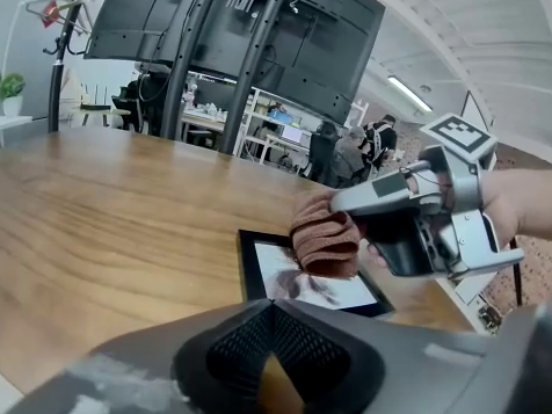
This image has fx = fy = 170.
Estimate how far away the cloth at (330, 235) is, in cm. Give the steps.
Physical size ≈ 6.8 cm
Endpoints: (291, 227), (360, 241)
Size in pixels = √((360 − 291)² + (241 − 227)²) = 70 px
Distance from the camera = focal length × physical size / size in pixels = 170 × 6.8 / 70 = 16.5 cm
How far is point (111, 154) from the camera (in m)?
0.277
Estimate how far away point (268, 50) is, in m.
0.498
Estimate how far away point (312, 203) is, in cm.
18.5
